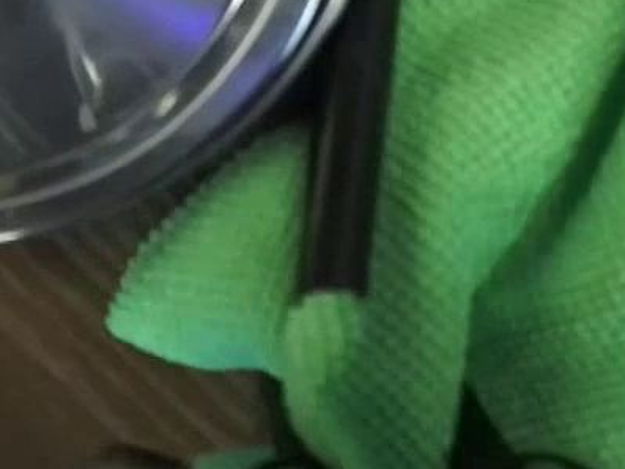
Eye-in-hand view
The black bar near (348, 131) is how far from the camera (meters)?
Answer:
Around 0.140 m.
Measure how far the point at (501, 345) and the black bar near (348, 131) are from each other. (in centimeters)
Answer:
~3.9 cm
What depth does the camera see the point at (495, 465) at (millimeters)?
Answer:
133 mm, roughly.
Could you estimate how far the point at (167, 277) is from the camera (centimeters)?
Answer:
I'd say 15.4 cm.
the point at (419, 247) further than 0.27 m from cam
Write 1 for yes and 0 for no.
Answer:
0
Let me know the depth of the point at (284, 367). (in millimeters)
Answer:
Looks like 141 mm.
